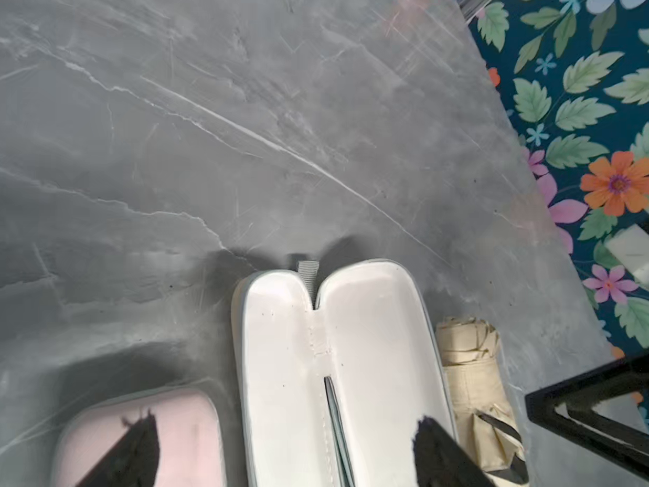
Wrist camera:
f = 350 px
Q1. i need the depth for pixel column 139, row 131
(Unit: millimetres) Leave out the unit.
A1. 240

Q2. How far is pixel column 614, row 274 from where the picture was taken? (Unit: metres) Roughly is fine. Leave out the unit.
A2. 0.58

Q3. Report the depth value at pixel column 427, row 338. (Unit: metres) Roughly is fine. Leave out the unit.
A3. 0.28

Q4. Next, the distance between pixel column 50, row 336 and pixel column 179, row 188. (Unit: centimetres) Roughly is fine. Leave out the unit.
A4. 12

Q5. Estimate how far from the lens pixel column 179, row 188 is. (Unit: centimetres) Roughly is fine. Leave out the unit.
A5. 25

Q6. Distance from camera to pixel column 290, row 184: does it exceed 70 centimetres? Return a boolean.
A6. false

